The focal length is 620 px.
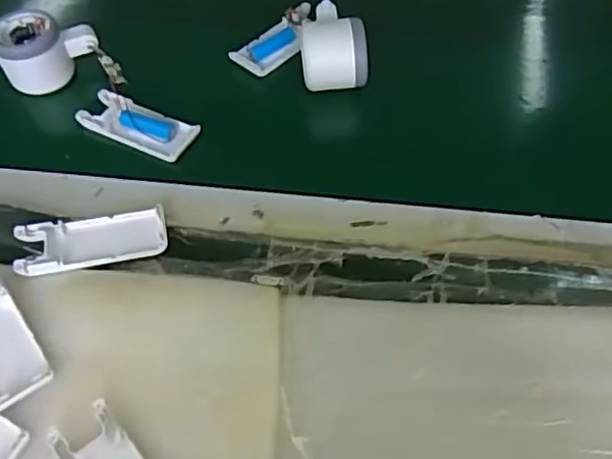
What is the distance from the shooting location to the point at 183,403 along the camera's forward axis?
0.392 meters

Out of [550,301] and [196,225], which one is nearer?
[550,301]

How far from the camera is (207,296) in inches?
17.31

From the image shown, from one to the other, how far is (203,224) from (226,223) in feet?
0.059

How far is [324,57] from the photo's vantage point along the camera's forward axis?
0.529 m

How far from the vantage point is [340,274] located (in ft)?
1.474

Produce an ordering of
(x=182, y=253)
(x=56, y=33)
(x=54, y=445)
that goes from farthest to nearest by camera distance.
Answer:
1. (x=56, y=33)
2. (x=182, y=253)
3. (x=54, y=445)

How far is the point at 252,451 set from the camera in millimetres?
377

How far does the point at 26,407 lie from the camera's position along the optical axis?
0.390 m

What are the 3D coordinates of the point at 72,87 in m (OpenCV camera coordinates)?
(-0.220, -0.135, 0.604)

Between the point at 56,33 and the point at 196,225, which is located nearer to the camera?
the point at 196,225

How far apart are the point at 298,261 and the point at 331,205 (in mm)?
58

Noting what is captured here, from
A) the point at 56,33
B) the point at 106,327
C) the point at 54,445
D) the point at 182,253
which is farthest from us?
the point at 56,33

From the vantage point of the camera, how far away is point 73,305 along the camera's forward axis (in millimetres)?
434

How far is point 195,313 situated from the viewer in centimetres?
43.1

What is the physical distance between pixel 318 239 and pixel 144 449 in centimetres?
18.8

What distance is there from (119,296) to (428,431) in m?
0.227

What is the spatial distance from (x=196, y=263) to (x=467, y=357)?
20.6 cm

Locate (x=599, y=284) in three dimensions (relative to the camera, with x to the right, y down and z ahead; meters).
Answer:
(0.209, 0.039, 0.430)

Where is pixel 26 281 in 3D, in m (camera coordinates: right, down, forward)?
(-0.194, 0.037, 0.445)

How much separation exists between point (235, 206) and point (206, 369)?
0.140 m

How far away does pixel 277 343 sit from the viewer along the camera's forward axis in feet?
1.368

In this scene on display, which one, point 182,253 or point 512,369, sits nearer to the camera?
point 512,369
